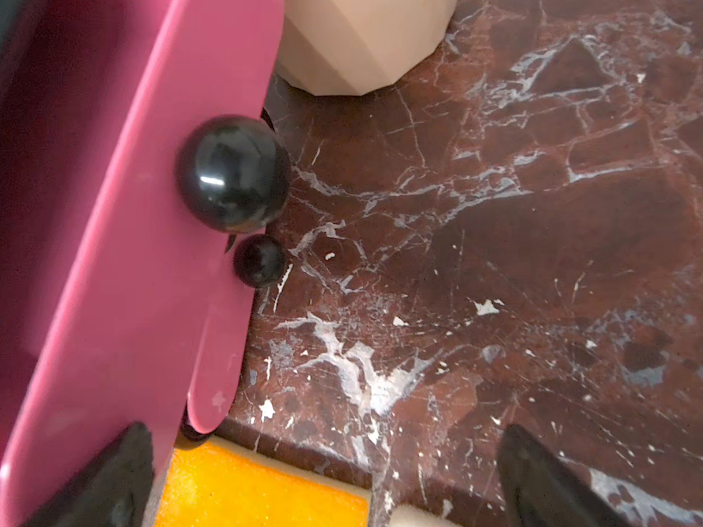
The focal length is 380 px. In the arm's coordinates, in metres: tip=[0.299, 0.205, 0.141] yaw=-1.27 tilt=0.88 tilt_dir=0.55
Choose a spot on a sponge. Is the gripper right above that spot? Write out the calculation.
Sponge: at (241, 505)
Spot straight below the gripper: (390, 411)
Gap right in the image: about -0.078 m
Gap up in the image: about -0.044 m
Image right, in the arm's axes = (cos(yaw), sin(yaw)) = (cos(-1.27), sin(-1.27)) = (0.296, -0.955)
Image up, in the arm's axes = (-sin(yaw), cos(yaw)) = (0.955, 0.296)
Move = gap right * image right + gap up * image up = -0.078 * (0.296, -0.955) + (-0.044) * (0.955, 0.296) = (-0.065, 0.061) m
New position = tip + move = (0.299, 0.205) + (-0.065, 0.061) = (0.234, 0.266) m
Length of the move = sqrt((-0.065)^2 + 0.061^2) = 0.089 m
Lined up (within 0.02 m)? 0.089 >= 0.02, so no
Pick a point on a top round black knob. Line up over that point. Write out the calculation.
Top round black knob: at (234, 169)
Spot straight below the gripper: (390, 411)
Gap right in the image: about -0.016 m
Gap up in the image: about 0.059 m
Image right, in the arm's axes = (cos(yaw), sin(yaw)) = (cos(-1.27), sin(-1.27)) = (0.296, -0.955)
Image up, in the arm's axes = (-sin(yaw), cos(yaw)) = (0.955, 0.296)
Move = gap right * image right + gap up * image up = -0.016 * (0.296, -0.955) + 0.059 * (0.955, 0.296) = (0.052, 0.033) m
New position = tip + move = (0.299, 0.205) + (0.052, 0.033) = (0.351, 0.238) m
Length of the move = sqrt(0.052^2 + 0.033^2) = 0.062 m
Already lined up (within 0.02 m)? 0.062 >= 0.02, so no
